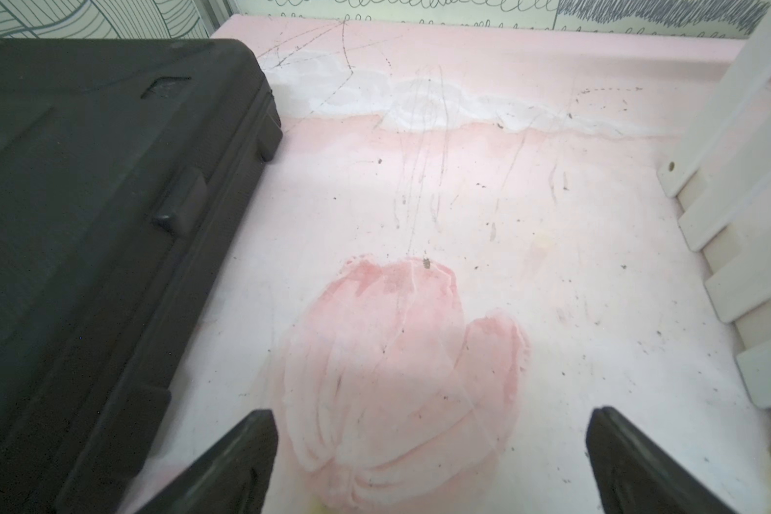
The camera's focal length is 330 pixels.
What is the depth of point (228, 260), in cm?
18.7
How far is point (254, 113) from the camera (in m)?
0.201
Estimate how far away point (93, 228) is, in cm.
11.8
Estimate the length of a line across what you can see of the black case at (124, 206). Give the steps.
Physical span ≈ 21.9 cm
Opposite edges: (124, 41), (124, 486)
Apparent span = 486 − 41 = 445 px
